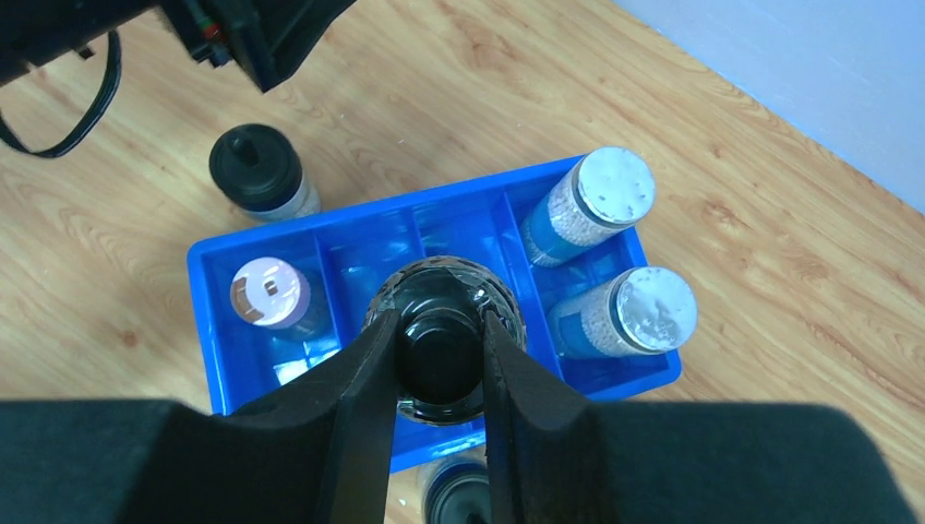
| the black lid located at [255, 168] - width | 2.3 inches |
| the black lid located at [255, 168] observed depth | 13.3 inches |
